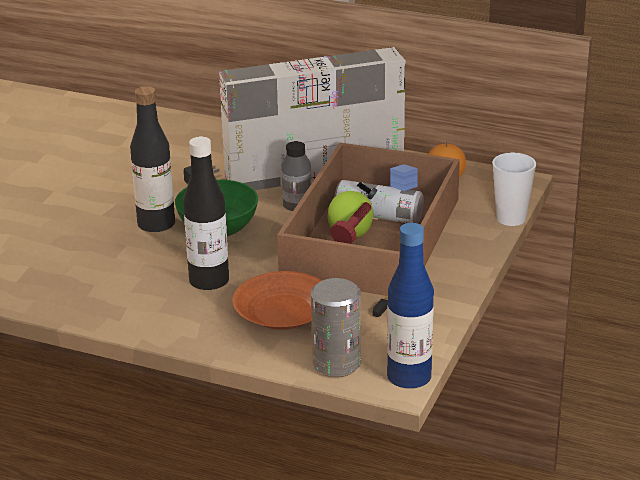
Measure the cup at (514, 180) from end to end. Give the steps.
Physical size ≈ 11.3 cm
Edges: (514, 153), (514, 225)
Size in pixels = 225 - 153 = 72 px
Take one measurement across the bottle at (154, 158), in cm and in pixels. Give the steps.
Physical size ≈ 5.8 cm
Edges: (131, 160), (169, 157)
Size in pixels = √((169 - 131)² + (160 - 157)²) = 38 px
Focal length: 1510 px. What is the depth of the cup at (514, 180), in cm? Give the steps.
Depth = focal length × physical size / size in pixels = 1510 × 11.3 / 72 = 237.0 cm
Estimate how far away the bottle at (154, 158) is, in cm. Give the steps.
Depth = focal length × physical size / size in pixels = 1510 × 5.8 / 38 = 230.5 cm
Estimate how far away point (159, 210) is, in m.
2.35
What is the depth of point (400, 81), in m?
2.44
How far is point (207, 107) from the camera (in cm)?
289.7
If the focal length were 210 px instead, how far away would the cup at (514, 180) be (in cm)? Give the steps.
Depth = focal length × physical size / size in pixels = 210 × 11.3 / 72 = 33.0 cm
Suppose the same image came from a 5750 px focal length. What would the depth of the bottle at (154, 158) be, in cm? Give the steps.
Depth = focal length × physical size / size in pixels = 5750 × 5.8 / 38 = 877.6 cm
